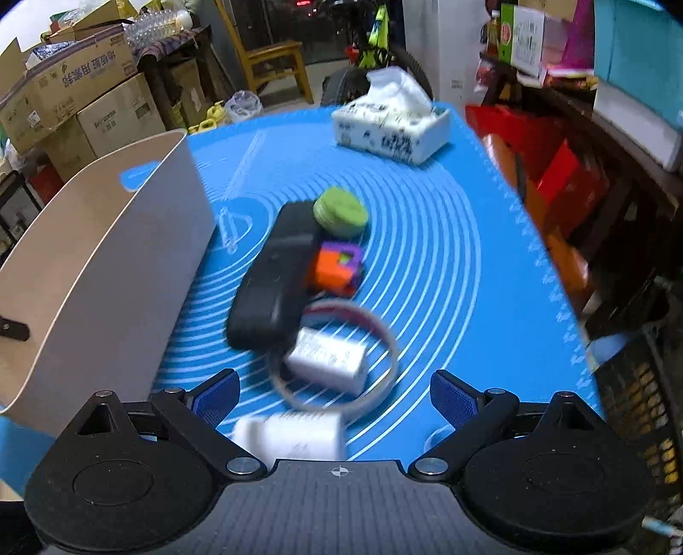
Question: Which of point x=544, y=151 or point x=194, y=96 is the shorter distance from the camera?
Answer: point x=544, y=151

Question: Under 83 centimeters from the camera, point x=238, y=74?
Answer: no

Question: how far between point x=340, y=116 and point x=544, y=151
Use cm.
Answer: approx. 77.4 centimeters

Question: Tell me the distance from the camera to point x=340, y=116. Use cm.
Answer: approx. 36.8 centimeters

